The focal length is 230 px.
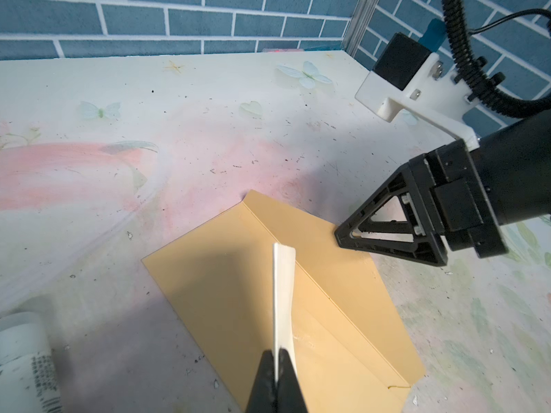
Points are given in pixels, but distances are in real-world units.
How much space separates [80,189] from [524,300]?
20.13 inches

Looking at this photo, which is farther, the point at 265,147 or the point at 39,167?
the point at 265,147

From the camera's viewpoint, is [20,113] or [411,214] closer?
[411,214]

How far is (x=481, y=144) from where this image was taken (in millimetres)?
155

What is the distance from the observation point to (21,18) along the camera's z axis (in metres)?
0.307

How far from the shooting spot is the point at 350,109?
0.454m

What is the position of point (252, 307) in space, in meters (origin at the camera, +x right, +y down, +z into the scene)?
(-0.019, 0.081, 0.191)

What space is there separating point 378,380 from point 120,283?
222mm

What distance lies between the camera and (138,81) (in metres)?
0.335

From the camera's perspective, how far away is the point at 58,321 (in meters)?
0.153

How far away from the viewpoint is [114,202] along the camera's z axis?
218mm

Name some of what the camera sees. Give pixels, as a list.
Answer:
- letter (284, 293)

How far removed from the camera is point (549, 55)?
1.396 feet

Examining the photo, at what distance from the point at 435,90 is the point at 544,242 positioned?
0.395 metres

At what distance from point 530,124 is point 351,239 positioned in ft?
0.405

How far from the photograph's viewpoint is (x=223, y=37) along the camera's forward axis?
0.470m

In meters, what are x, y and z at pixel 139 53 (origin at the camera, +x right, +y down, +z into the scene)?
(-0.225, -0.236, 0.404)
